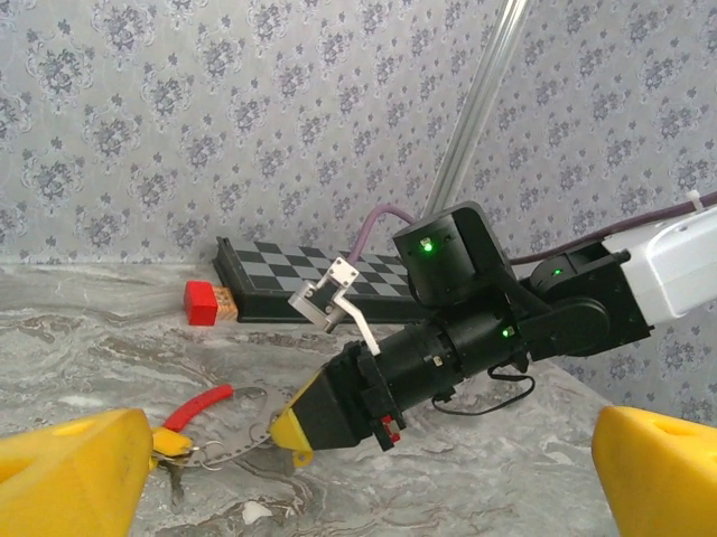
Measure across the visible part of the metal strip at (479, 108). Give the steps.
True size ~ 5.7 cm
Edges: (465, 103), (490, 112)
Size in the image = sqrt((490 - 465)**2 + (112 - 103)**2) = 27 px
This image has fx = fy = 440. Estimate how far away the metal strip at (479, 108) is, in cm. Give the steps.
Depth = focal length * true size / size in the image = 440 * 5.7 / 27 = 92.9 cm
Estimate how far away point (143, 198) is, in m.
0.615
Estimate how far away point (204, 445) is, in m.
0.371
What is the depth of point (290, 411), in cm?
32.1
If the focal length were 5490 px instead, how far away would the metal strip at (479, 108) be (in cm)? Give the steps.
Depth = focal length * true size / size in the image = 5490 * 5.7 / 27 = 1159.0 cm
